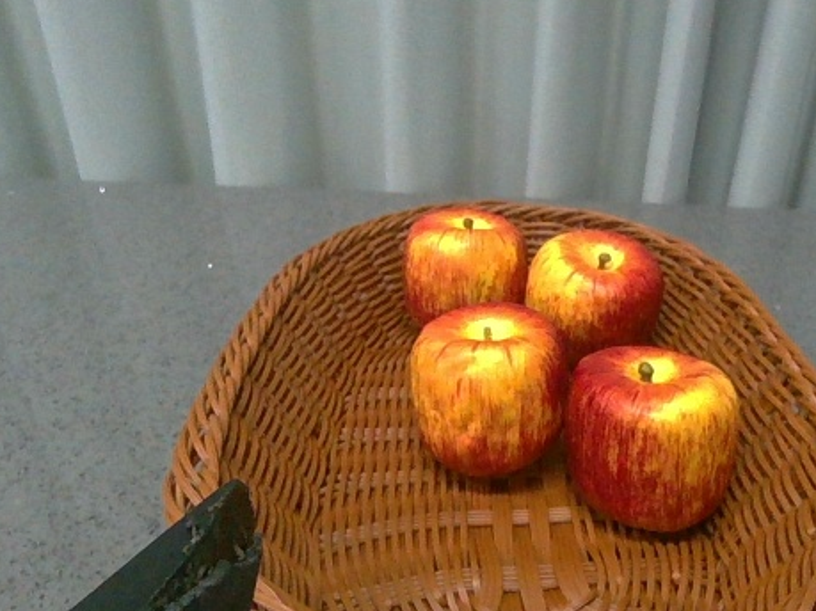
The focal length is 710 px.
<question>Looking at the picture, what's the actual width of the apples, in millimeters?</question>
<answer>around 65 millimetres</answer>
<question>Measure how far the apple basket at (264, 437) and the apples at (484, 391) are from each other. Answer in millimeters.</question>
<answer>around 87 millimetres</answer>
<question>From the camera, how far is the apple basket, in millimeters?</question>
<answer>around 273 millimetres</answer>
